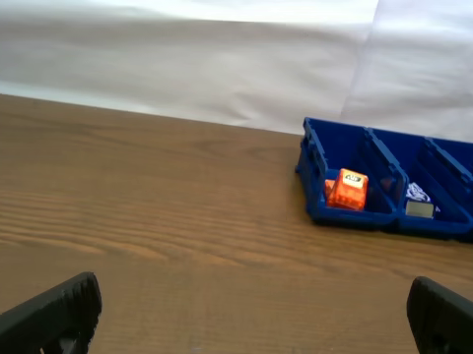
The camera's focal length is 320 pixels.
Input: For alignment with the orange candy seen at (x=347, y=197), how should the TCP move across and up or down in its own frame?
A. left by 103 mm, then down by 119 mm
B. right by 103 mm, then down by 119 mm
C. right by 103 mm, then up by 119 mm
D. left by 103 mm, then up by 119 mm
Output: B.
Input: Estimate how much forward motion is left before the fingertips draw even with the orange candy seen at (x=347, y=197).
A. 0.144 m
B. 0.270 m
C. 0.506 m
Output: B.
